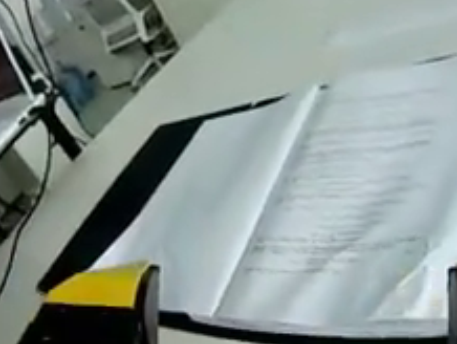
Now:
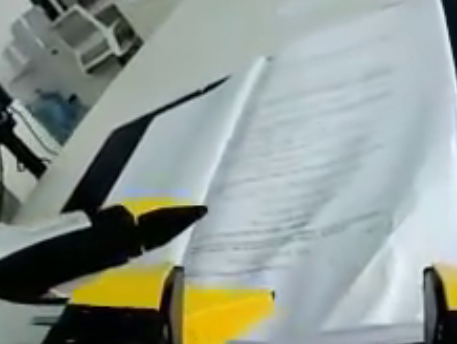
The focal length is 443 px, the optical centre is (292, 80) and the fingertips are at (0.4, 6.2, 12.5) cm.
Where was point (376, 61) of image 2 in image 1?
[421, 112]
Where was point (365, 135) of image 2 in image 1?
[409, 174]
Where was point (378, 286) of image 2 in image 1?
[414, 291]
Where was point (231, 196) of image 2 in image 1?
[290, 207]
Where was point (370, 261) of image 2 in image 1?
[408, 274]
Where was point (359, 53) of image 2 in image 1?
[406, 101]
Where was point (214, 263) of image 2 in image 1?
[277, 261]
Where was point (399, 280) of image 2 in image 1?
[431, 288]
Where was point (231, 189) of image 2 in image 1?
[290, 202]
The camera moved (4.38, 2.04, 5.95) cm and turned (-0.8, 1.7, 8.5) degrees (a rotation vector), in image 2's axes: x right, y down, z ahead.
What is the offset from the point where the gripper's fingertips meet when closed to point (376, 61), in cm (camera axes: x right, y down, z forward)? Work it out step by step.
In image 1: (421, 112)
Lens distortion: too large to triangulate
Depth ≈ 33.0 cm
Right of the camera = (x − centre x) × depth / focal length = (376 − 292) × 33.0 / 443 = 6.3 cm
Down from the camera = (y − centre y) × depth / focal length = (61 − 80) × 33.0 / 443 = -1.4 cm
Offset = (right, down, depth) − fingertips = (6.3, -1.4, 33.0) − (0.4, 6.2, 12.5) = (5.9, -7.6, 20.5) cm
Would the fingertips close on that exact spot? no
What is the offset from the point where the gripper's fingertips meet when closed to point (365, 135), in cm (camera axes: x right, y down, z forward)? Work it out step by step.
In image 1: (409, 174)
Lens distortion: too large to triangulate
Depth ≈ 26.7 cm
Right of the camera = (x − centre x) × depth / focal length = (365 − 292) × 26.7 / 443 = 4.4 cm
Down from the camera = (y − centre y) × depth / focal length = (135 − 80) × 26.7 / 443 = 3.3 cm
Offset = (right, down, depth) − fingertips = (4.4, 3.3, 26.7) − (0.4, 6.2, 12.5) = (4.0, -2.9, 14.2) cm
Would the fingertips close on that exact spot? no
